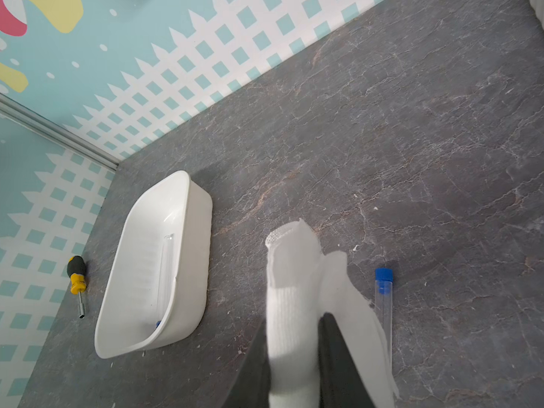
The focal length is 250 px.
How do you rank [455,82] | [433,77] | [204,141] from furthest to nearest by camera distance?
1. [204,141]
2. [433,77]
3. [455,82]

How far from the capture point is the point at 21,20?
1.822 feet

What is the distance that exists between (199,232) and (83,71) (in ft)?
1.787

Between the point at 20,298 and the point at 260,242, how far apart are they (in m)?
0.687

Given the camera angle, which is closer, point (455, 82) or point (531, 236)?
point (531, 236)

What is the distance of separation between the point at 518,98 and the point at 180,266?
16.51 inches

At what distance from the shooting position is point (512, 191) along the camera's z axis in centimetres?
20.6

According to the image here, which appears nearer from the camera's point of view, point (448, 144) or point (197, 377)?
point (448, 144)

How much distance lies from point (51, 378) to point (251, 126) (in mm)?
596

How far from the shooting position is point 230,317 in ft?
1.109

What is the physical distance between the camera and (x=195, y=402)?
0.318 m

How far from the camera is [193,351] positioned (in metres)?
0.352

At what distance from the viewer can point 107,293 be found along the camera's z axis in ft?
1.354

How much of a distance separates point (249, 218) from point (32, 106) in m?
0.766

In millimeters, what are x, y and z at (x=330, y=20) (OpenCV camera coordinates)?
(120, -346, 488)

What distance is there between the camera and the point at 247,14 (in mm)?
498

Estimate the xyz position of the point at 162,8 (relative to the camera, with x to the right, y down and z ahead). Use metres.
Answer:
(-0.215, -0.363, 0.508)

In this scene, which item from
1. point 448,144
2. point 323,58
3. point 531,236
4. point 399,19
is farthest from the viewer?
point 323,58

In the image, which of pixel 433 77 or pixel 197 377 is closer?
pixel 433 77

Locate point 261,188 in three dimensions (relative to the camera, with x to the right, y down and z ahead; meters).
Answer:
(-0.014, -0.024, 0.402)

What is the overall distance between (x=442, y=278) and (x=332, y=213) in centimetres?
13.1

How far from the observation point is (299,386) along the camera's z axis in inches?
2.80

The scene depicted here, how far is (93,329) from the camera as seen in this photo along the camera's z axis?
52.3cm
